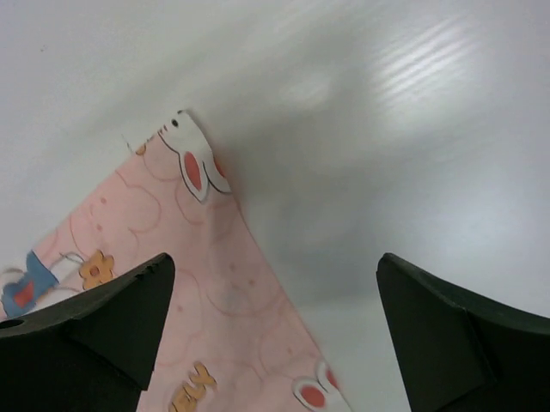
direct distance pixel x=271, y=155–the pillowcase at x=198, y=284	10.6 cm
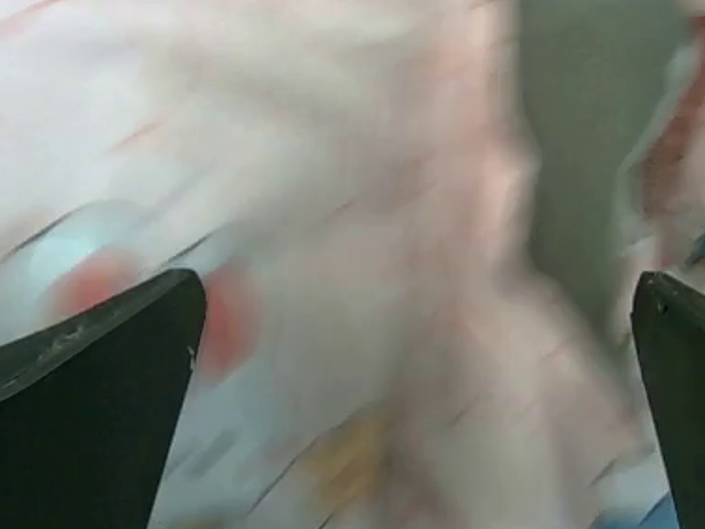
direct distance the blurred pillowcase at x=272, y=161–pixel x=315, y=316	3.8 cm
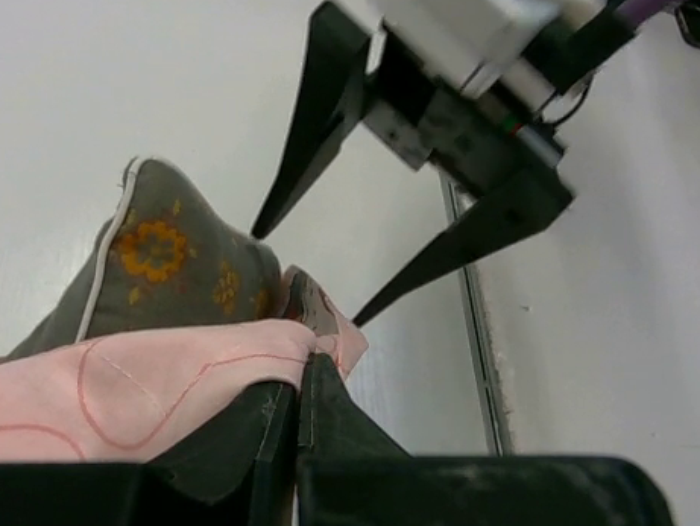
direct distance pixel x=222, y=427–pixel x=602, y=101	77.1 cm
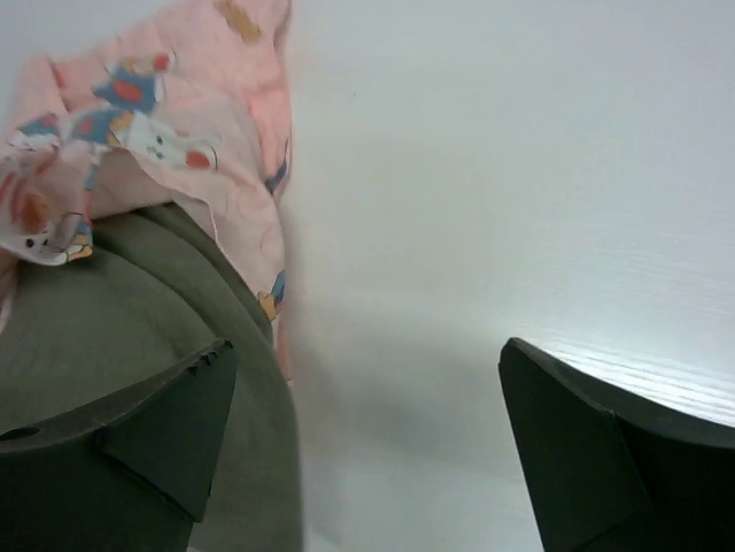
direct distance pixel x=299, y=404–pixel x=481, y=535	14.8 cm
